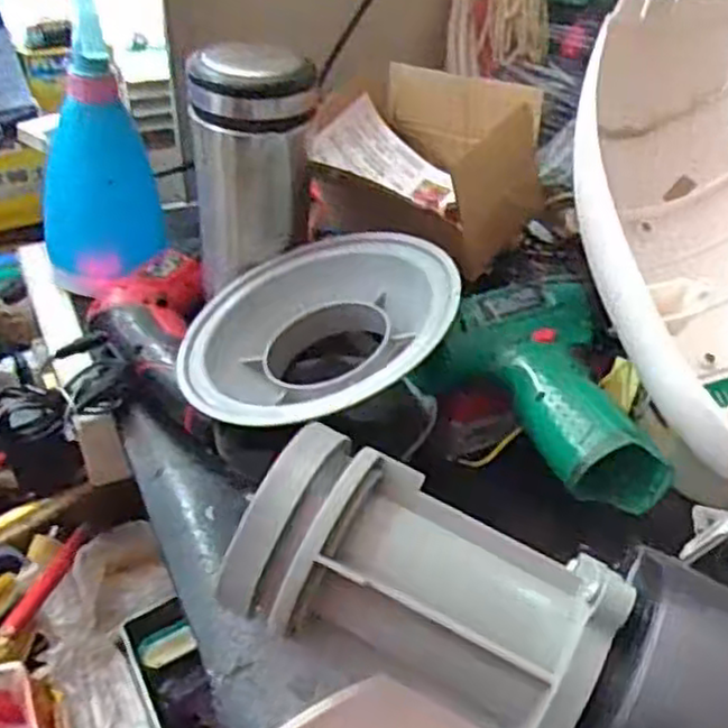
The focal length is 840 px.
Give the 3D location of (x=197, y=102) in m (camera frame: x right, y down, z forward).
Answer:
(-0.090, -0.142, 0.462)

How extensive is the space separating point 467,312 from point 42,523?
0.35 meters

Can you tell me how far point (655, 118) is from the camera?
51.9cm

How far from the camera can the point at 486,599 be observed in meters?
0.26

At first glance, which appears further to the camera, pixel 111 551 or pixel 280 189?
pixel 111 551

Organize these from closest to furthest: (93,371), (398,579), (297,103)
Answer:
(398,579) < (297,103) < (93,371)

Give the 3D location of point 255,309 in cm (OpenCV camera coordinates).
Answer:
(-6.3, -3.2, 48.8)

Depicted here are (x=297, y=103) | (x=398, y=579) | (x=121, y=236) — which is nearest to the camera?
(x=398, y=579)

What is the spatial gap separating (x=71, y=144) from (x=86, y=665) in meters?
0.33

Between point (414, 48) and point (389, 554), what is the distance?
0.57 m

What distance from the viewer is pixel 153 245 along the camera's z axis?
0.63 meters

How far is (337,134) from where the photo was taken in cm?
58.0

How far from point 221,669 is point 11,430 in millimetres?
188

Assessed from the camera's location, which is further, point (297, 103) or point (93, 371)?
point (93, 371)

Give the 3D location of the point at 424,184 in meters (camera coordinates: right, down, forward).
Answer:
(0.043, -0.128, 0.596)

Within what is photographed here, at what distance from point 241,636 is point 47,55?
526 millimetres

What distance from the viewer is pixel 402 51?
71.8cm

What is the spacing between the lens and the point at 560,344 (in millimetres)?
487

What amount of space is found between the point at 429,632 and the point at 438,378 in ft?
0.73

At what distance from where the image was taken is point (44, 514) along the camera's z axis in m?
0.62

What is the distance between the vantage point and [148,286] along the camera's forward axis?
1.829ft

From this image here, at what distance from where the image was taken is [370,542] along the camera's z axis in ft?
0.84

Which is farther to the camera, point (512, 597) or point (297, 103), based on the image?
point (297, 103)
